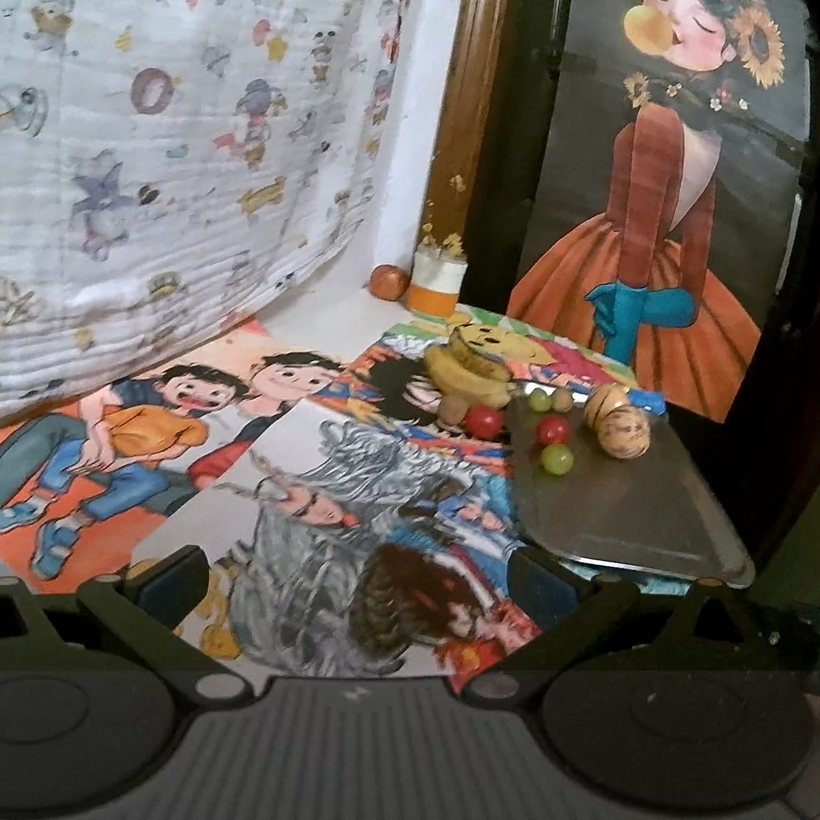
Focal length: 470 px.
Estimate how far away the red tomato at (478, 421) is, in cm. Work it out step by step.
Actual size ~ 3.5 cm
Edges: (464, 417), (503, 428)
Apparent size = sqrt((503 - 464)**2 + (428 - 417)**2) = 41 px
Distance = focal length * actual size / apparent size = 470 * 3.5 / 41 = 40.1 cm
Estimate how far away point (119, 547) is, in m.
0.210
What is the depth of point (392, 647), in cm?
18.4
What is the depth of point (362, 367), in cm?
48.2
